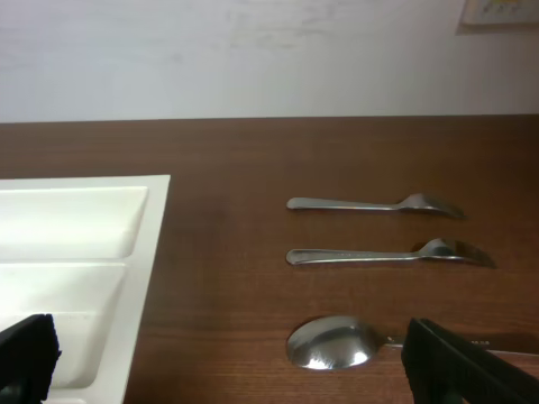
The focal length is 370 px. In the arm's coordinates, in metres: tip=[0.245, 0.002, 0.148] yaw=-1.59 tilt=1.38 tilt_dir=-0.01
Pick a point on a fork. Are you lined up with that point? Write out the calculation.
Fork: at (444, 248)
Where the gripper would land if lowered straight down: below the picture
Error right in the picture: about 0.197 m
Error up in the picture: about 0.195 m
Picture right, in the arm's axes = (cos(yaw), sin(yaw)) = (cos(-1.59), sin(-1.59)) = (-0.019, -1.000)
Picture up, in the arm's axes = (-sin(yaw), cos(yaw)) = (1.000, -0.019)
Move = error right * picture right + error up * picture up = 0.197 * (-0.019, -1.000) + 0.195 * (1.000, -0.019) = (0.191, -0.201) m
Goal = tip + move = (0.245, 0.002) + (0.191, -0.201) = (0.436, -0.199) m
Length of the move = sqrt(0.191^2 + (-0.201)^2) = 0.277 m
Lined up (within 0.02 m)? 0.277 >= 0.02, so no
